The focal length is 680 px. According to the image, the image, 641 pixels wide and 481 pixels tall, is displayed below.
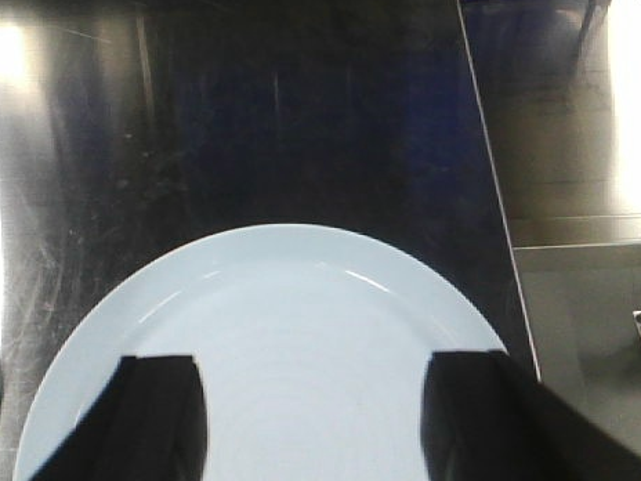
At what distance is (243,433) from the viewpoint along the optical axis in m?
0.266

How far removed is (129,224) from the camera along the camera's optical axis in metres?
0.323

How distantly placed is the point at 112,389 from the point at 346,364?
184mm

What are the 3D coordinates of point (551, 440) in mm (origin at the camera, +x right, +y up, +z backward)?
(28, -24, -85)

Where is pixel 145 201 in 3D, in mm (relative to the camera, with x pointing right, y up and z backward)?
(-84, 19, -330)

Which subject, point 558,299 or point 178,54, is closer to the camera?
point 178,54

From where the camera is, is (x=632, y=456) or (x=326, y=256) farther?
(x=326, y=256)

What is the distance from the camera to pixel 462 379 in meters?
0.103

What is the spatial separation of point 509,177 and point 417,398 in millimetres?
629

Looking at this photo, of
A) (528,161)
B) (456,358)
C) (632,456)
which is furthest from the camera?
(528,161)

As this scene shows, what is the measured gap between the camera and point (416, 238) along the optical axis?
1.019 ft

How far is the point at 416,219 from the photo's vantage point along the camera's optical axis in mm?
317

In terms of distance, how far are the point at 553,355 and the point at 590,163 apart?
14.93 inches

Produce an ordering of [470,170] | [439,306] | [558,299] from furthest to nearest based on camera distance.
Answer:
[558,299] → [470,170] → [439,306]

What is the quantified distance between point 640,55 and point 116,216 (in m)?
0.866

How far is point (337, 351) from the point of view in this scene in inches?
11.02

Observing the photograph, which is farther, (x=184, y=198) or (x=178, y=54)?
(x=178, y=54)

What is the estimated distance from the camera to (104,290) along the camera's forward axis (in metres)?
0.305

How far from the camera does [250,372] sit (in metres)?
0.277

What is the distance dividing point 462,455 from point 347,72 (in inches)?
11.95

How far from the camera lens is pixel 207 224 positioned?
1.054ft

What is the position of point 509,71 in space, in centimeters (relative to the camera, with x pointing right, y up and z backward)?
(26.3, 23.6, -96.7)

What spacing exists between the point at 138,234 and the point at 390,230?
117mm
